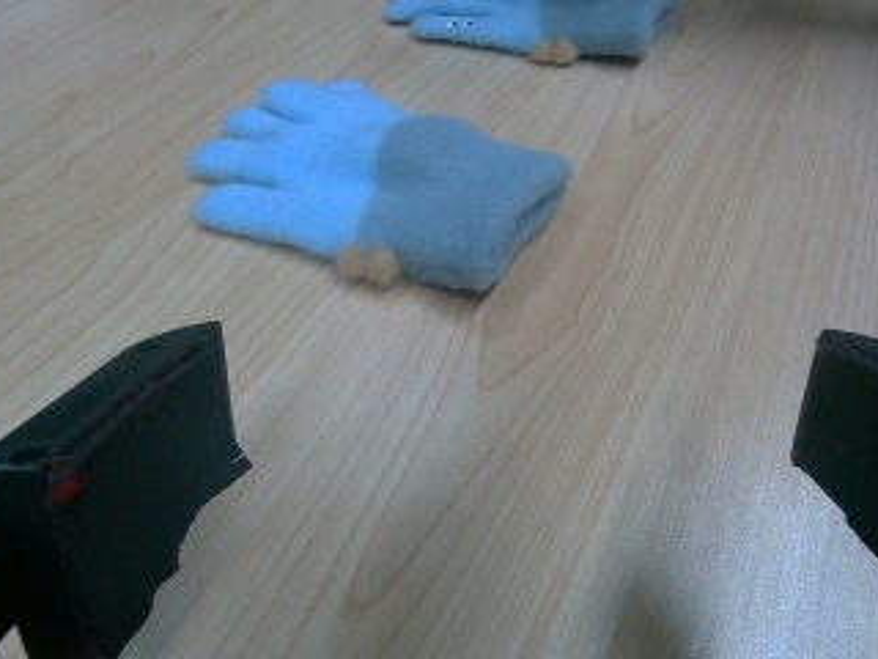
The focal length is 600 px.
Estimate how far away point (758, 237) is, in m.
0.18
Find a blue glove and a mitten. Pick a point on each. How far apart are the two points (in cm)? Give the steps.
Blue glove: pixel (366, 185), depth: about 18.7 cm
Mitten: pixel (558, 31), depth: about 25.2 cm
Gap in the image plane: about 10.8 cm
Depth gap = 25.2 - 18.7 = 6.5 cm
Total distance = sqrt(gap in the image plane^2 + depth gap^2) = sqrt(10.8^2 + 6.5^2) = 12.6 cm
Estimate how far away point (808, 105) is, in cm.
22.9
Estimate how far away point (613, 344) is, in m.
0.16
